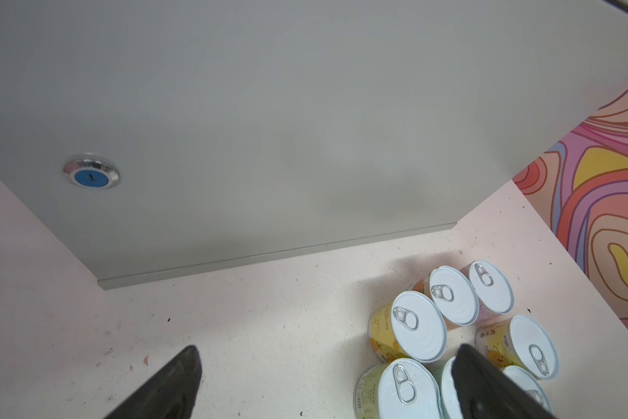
Tool tip moves 10 centimeters along its heading. Still short of the pink-labelled can @ [490, 283] afterwards? (yes/no) yes
What is the full left/right, up/down, forward/back move of the jaws toward the round blue lock @ [91, 178], in centimetres? 14.5 centimeters to the left; 3.4 centimeters up; 9.4 centimeters forward
Does reaching the pink-labelled can @ [490, 283] mean moving the hand left or right? right
